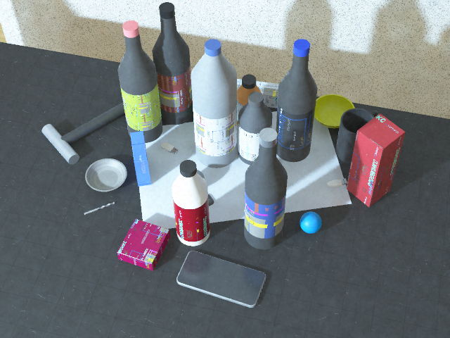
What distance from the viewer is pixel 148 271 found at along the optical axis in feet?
4.825

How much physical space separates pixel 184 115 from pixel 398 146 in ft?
1.575

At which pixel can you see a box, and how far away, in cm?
[143,244], 147.6 cm

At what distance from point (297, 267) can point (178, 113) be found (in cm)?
43.9

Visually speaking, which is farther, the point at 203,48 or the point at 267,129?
the point at 203,48

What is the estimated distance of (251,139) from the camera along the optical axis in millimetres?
1557

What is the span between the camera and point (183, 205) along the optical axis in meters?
1.398

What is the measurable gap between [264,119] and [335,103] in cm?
25.6

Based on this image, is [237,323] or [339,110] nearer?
[237,323]

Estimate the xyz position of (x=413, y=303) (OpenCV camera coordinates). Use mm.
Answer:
(348, 249, 1422)

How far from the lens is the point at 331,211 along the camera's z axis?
155.0 centimetres

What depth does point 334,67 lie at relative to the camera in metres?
2.060

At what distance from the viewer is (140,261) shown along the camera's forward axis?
145.9 centimetres

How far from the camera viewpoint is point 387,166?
1480 mm

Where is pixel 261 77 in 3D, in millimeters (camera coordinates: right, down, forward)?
(104, -257, 2155)

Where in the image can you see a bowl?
(105, 174)

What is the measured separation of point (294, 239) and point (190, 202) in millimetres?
246

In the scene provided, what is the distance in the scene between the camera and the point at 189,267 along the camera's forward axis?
1466mm

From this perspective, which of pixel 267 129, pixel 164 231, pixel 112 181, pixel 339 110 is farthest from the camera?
pixel 339 110
